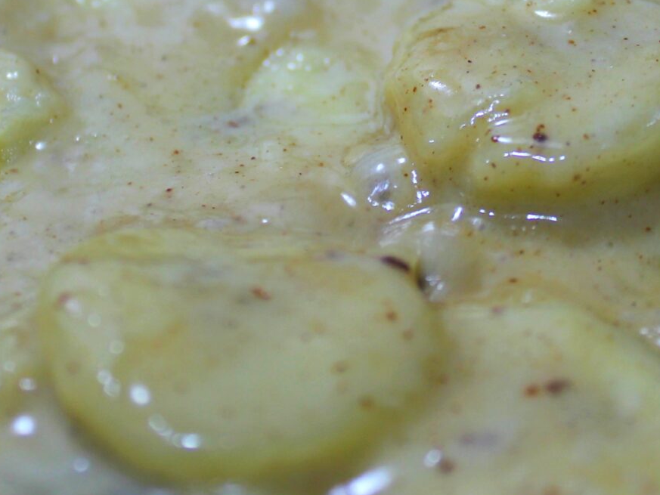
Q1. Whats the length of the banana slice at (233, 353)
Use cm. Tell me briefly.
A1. I make the banana slice at (233, 353) about 2.9 cm.

